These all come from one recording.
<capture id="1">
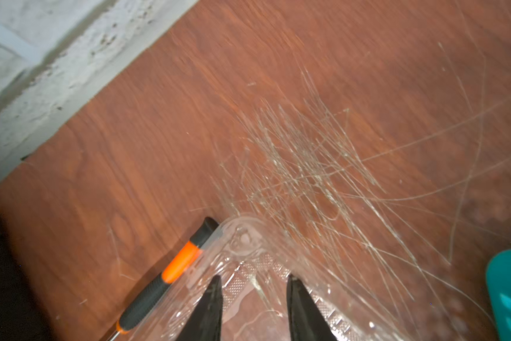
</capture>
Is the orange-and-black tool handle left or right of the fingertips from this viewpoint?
left
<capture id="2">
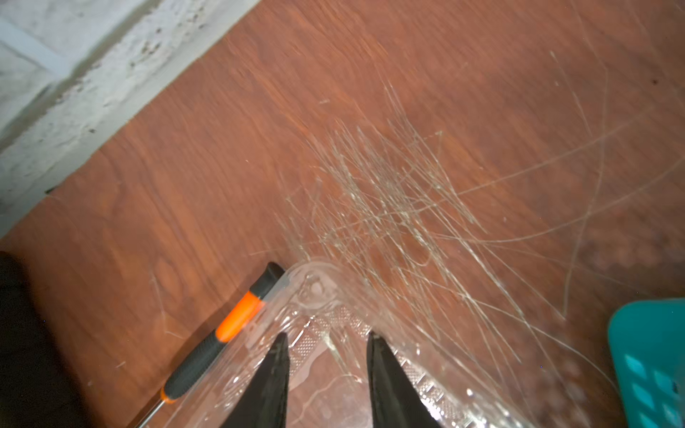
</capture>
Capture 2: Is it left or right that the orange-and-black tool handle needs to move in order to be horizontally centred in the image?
right
